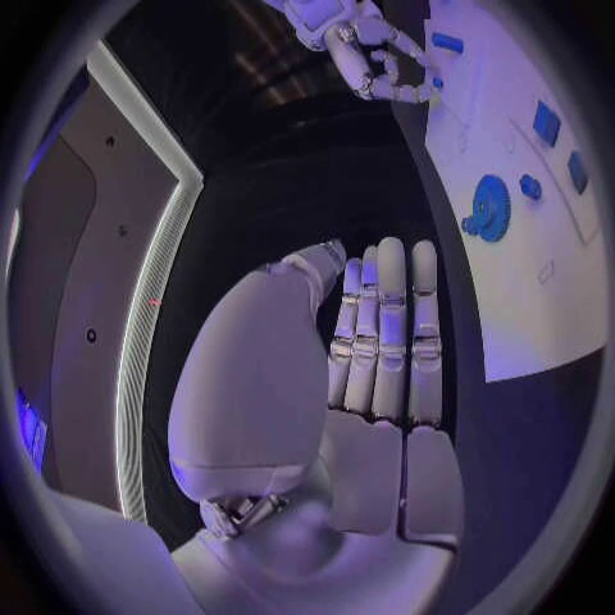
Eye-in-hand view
When the point at (460,222) and the point at (436,158) are compared by distance to the camera, the closer is the point at (460,222).
A straight line from the point at (436,158) to the point at (460,222) would be 141 mm long.
